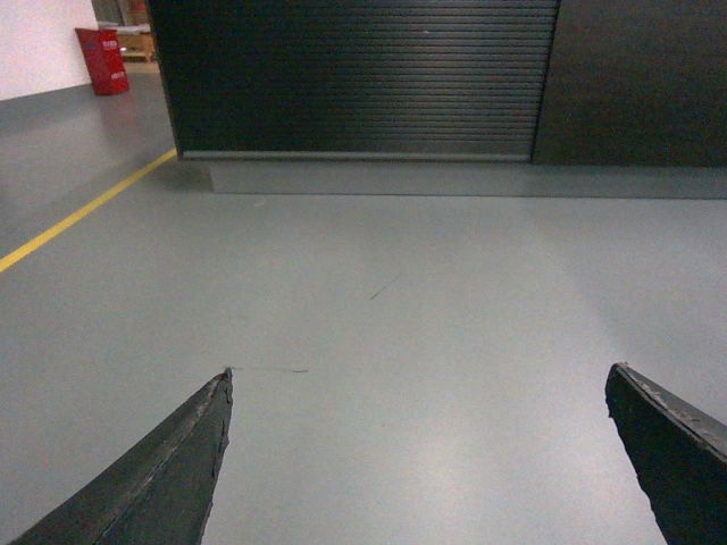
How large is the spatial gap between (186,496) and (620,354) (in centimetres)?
109.5

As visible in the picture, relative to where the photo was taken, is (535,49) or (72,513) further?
(535,49)

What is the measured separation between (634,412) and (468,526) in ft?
2.26

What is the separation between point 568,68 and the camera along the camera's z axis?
5.016 feet

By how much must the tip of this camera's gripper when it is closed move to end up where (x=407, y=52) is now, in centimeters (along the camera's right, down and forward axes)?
(10.8, -80.7, 145.3)

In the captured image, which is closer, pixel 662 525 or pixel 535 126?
pixel 662 525

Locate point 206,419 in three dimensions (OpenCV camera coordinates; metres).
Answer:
(-0.031, 0.026, 0.085)

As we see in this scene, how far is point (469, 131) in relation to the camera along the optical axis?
5.492 feet

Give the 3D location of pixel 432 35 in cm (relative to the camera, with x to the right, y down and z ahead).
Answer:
(19.9, -82.8, 152.7)

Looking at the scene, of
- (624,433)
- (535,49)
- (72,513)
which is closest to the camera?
(72,513)

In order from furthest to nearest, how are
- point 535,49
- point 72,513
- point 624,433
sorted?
point 535,49 > point 624,433 > point 72,513

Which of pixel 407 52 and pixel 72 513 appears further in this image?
pixel 407 52

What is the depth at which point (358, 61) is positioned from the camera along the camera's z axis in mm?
1579

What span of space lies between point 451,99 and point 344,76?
0.39 metres

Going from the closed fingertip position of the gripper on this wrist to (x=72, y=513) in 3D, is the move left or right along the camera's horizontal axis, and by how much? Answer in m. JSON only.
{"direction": "left", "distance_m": 0.052}

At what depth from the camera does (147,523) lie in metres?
0.07

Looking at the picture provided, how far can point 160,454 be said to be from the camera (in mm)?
74

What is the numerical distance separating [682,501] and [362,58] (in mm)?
1705

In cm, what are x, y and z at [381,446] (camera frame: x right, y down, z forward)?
(1.4, 29.3, 80.6)

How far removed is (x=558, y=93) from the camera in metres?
1.57

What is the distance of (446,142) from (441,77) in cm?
22.8

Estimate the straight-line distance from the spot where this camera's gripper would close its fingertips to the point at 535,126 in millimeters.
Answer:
1752

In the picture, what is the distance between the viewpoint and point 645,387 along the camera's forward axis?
87 mm

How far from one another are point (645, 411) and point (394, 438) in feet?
2.56

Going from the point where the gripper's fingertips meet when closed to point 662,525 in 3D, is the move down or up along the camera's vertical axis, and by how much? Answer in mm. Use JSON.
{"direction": "down", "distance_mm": 21}

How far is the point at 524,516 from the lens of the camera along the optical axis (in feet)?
2.25

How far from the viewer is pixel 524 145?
1.69 metres
